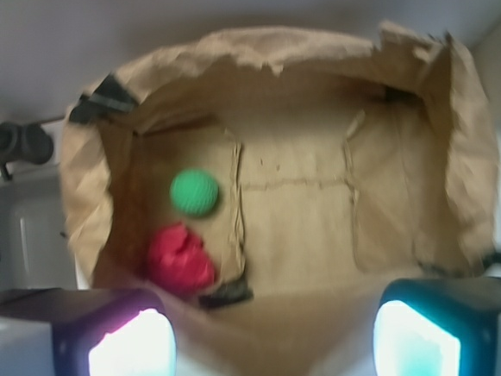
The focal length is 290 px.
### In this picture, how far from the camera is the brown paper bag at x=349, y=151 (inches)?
10.1 in

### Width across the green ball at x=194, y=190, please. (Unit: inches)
1.6 in

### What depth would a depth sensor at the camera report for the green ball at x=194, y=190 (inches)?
9.3 in

